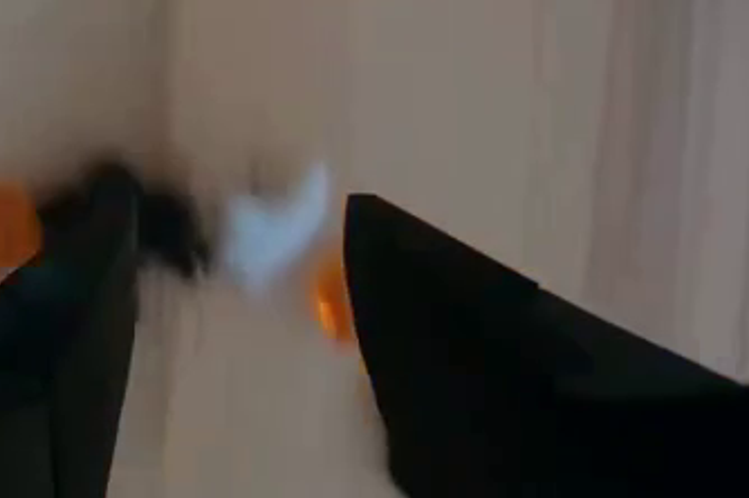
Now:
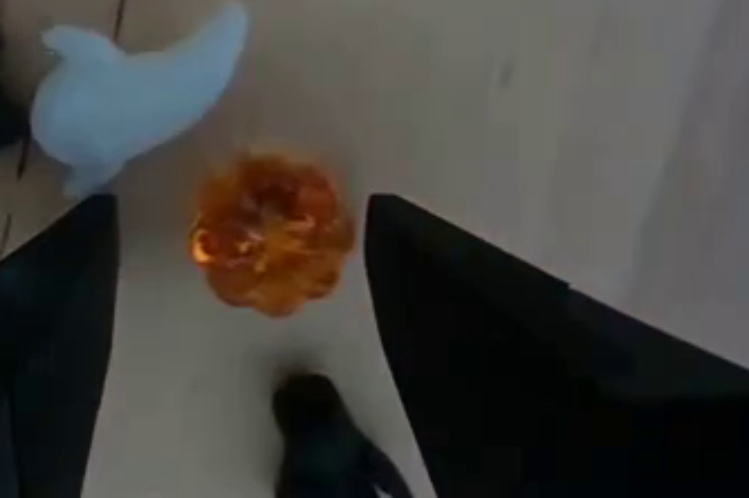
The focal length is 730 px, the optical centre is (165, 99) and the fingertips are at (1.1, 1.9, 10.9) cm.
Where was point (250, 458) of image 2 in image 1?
[359, 450]
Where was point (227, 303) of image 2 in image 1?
[339, 347]
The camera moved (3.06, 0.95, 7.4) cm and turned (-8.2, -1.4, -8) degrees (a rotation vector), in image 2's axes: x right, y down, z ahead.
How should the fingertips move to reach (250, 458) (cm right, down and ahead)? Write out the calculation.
In image 1: (359, 450)
Lens distortion: small
Corrected for the turn = (359, 450) rotated by (8.2, 1.4, 8) degrees = (325, 354)
Parallax in y = 354 - 458 = -104 px
Pixels from centre = 354 - 99 = 255 px
Depth = (focal length · move down - pixels from centre · move ahead) / parallax = (730 · 0.95 - 255 · 7.4) / (-104) = (693.5 - 1887) / (-104) = -1193.5 / (-104) = 11.5 cm
Right of the camera = (x - centre x) · depth / focal length = (250 - 165) · 11.5 / 730 = 1.3 cm
Down from the camera = (y - centre y) · depth / focal length = (458 - 99) · 11.5 / 730 = 5.7 cm
From the fingertips = (right, down, depth) - fingertips = (1.3, 5.7, 11.5) - (1.1, 1.9, 10.9) = (0.2, 3.8, 0.6) cm
If I closed now, would that point be between the fingertips? no
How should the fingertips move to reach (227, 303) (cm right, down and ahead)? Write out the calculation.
In image 1: (339, 347)
Lens distortion: small
Corrected for the turn = (339, 347) rotated by (8.2, 1.4, 8) degrees = (323, 258)
Parallax in x = 323 - 227 = 96 px
Pixels from centre = 323 - 165 = 158 px
Depth = (focal length · move right - pixels from centre · move ahead) / parallax = (730 · 3.06 - 158 · 7.4) / 96 = (2233.8 - 1169.2) / 96 = 1064.6 / 96 = 11.1 cm
Right of the camera = (x - centre x) · depth / focal length = (227 - 165) · 11.1 / 730 = 0.9 cm
Down from the camera = (y - centre y) · depth / focal length = (303 - 99) · 11.1 / 730 = 3.1 cm
From the fingertips = (right, down, depth) - fingertips = (0.9, 3.1, 11.1) - (1.1, 1.9, 10.9) = (-0.2, 1.2, 0.2) cm
If I closed now, would that point be between the fingertips? maybe
